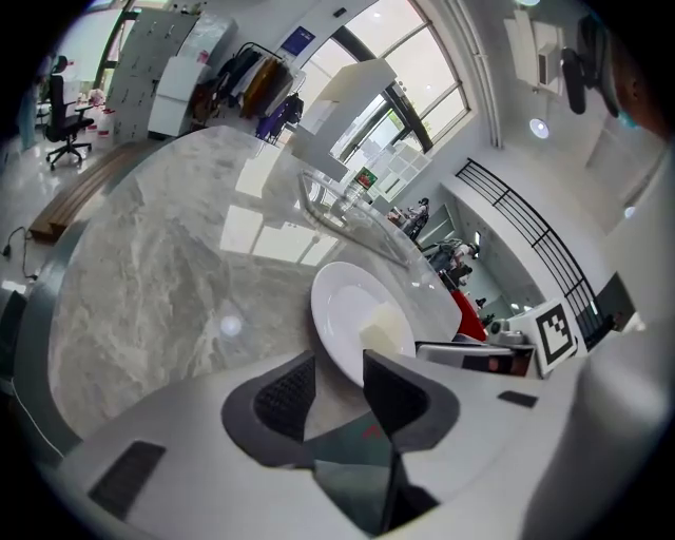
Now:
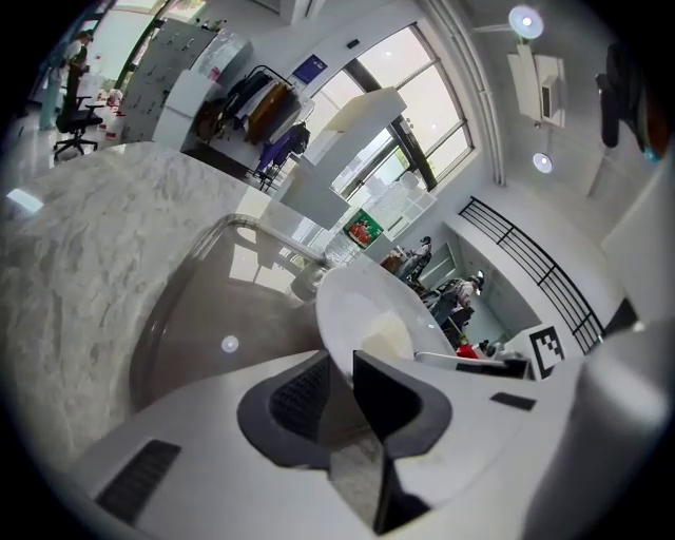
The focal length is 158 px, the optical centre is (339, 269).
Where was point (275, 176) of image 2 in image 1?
hidden
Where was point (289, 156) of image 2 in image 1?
[284, 126]
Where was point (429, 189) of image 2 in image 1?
[425, 150]
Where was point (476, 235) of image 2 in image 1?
[472, 197]
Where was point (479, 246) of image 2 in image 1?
[476, 208]
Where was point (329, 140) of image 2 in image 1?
[325, 110]
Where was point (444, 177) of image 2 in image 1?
[440, 139]
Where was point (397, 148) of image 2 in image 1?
[390, 110]
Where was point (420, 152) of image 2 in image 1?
[414, 114]
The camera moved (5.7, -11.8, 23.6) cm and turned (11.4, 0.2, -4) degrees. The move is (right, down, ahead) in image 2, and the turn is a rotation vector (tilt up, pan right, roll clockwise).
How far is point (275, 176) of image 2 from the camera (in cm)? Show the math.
Match in image 1: hidden, so can't triangulate
Estimated depth: about 226.8 cm
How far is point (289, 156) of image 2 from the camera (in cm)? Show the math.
Match in image 1: (284, 126)
Lens distortion: too large to triangulate
Estimated depth: about 208.4 cm
